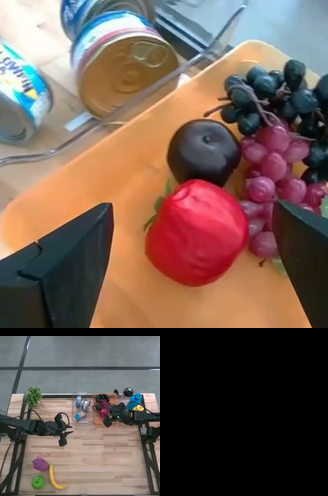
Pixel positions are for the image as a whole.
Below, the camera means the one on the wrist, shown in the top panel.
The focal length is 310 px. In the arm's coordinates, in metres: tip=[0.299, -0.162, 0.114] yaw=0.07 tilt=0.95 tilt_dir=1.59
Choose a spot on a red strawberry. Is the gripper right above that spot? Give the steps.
Red strawberry: pixel (196, 232)
Going straight down, the gripper lands at: (177, 278)
Offset right in the image ≈ 0.009 m
Offset up in the image ≈ 0.020 m
Image right, in the arm's axes = (cos(yaw), sin(yaw)) = (cos(0.07), sin(0.07)) = (0.998, 0.070)
Image up, in the arm's axes = (-sin(yaw), cos(yaw)) = (-0.070, 0.998)
Move = offset right × image right + offset up × image up = 0.009 × (0.998, 0.070) + 0.020 × (-0.070, 0.998) = (0.008, 0.021) m
Target = tip + move = (0.299, -0.162) + (0.008, 0.021) = (0.307, -0.141) m
Distance to move = √(0.008² + 0.021²) = 0.022 m
Lined up (within 0.02 m)? 0.022 ≥ 0.02, so no
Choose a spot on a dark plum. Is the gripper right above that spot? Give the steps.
Dark plum: pixel (202, 152)
Going straight down, the gripper lands at: (177, 278)
Offset right in the image ≈ 0.017 m
Offset up in the image ≈ 0.083 m
Image right, in the arm's axes = (cos(yaw), sin(yaw)) = (cos(0.07), sin(0.07)) = (0.998, 0.070)
Image up, in the arm's axes = (-sin(yaw), cos(yaw)) = (-0.070, 0.998)
Move = offset right × image right + offset up × image up = 0.017 × (0.998, 0.070) + 0.083 × (-0.070, 0.998) = (0.011, 0.084) m
Target = tip + move = (0.299, -0.162) + (0.011, 0.084) = (0.310, -0.078) m
Distance to move = √(0.011² + 0.084²) = 0.085 m
Lined up (within 0.02 m)? 0.085 ≥ 0.02, so no
